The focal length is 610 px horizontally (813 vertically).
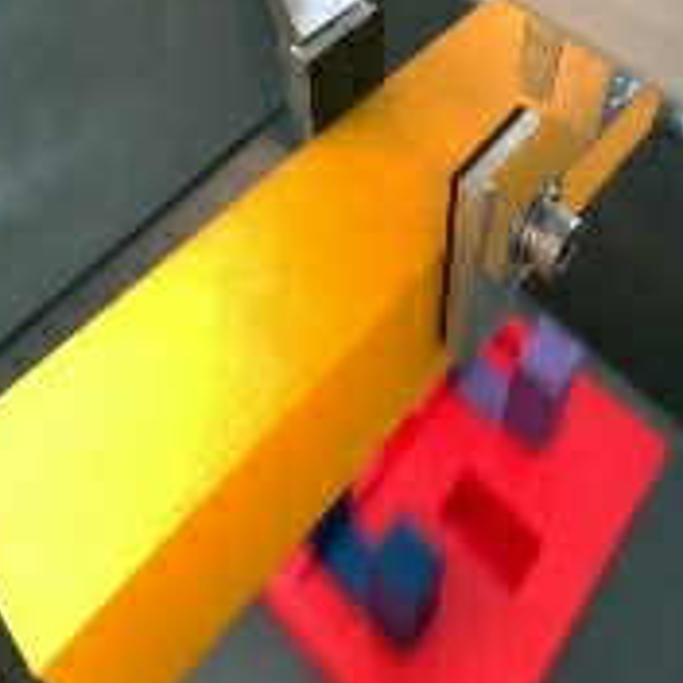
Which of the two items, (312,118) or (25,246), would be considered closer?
(312,118)

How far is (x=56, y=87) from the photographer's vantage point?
0.548m

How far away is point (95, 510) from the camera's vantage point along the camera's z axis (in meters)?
0.100

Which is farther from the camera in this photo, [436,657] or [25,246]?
[25,246]

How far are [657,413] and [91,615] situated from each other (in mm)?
470

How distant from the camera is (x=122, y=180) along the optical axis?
573 millimetres

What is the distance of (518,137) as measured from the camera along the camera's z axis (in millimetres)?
120

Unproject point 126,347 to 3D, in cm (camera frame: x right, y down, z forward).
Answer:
(-4.0, 0.1, 11.5)

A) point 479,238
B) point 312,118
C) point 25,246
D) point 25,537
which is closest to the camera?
point 25,537

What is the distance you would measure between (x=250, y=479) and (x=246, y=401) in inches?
0.41

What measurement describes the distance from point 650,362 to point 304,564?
29.0cm

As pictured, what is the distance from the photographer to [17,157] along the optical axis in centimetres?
53.2

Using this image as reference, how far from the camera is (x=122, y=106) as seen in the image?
575mm

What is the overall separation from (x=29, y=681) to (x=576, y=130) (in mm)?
417

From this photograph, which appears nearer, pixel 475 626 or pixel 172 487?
pixel 172 487

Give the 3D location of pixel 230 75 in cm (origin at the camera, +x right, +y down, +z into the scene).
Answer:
(-11.0, -20.0, 62.6)

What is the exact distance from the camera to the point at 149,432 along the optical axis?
106 millimetres

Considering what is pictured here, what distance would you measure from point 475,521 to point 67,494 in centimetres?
35.2

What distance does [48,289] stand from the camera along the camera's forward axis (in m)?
0.540

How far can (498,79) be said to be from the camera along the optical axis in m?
0.160

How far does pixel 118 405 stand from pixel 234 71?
22.24 inches

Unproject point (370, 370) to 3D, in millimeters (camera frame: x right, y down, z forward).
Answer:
(6, 5, 127)

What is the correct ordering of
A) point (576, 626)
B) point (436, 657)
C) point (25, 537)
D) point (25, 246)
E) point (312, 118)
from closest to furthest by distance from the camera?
point (25, 537), point (312, 118), point (436, 657), point (576, 626), point (25, 246)
